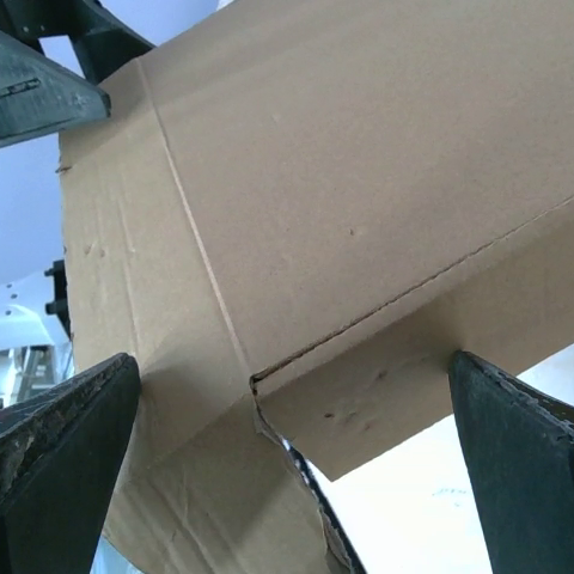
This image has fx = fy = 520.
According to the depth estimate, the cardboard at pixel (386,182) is 149 mm from the camera.
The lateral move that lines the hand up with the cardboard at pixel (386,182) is 27 mm to the right.
